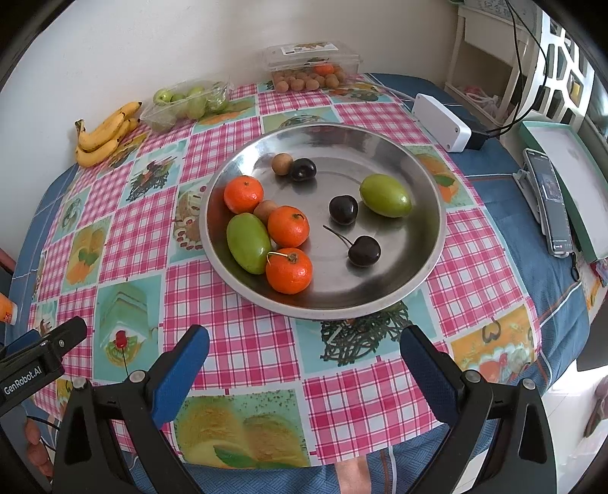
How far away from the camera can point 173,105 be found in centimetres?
30.0

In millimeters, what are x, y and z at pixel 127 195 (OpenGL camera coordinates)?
(-277, 105, -281)

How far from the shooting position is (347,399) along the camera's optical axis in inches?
5.93

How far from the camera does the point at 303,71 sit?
321mm

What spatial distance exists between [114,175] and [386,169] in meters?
0.461

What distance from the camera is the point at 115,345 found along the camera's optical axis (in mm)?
178

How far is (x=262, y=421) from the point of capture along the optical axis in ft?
0.480

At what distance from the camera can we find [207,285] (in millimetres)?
205

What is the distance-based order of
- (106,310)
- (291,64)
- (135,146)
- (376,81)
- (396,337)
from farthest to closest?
(376,81) > (135,146) > (291,64) > (106,310) > (396,337)

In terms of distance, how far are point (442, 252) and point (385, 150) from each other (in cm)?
13.3

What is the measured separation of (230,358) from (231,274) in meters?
0.070

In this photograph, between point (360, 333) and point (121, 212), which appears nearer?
point (360, 333)

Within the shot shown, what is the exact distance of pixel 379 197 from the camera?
200 millimetres

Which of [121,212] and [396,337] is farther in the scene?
[121,212]

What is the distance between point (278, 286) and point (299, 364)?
63 mm

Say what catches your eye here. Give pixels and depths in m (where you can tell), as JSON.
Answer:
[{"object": "green-rimmed box", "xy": [566, 171]}, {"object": "phone", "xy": [549, 201]}, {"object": "steel plate", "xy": [399, 160], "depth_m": 0.229}, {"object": "white power adapter", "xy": [441, 122], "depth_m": 0.257}]

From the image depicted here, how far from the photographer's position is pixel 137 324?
0.621ft

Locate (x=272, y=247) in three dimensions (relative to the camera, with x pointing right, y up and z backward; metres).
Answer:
(-0.026, 0.012, -0.201)
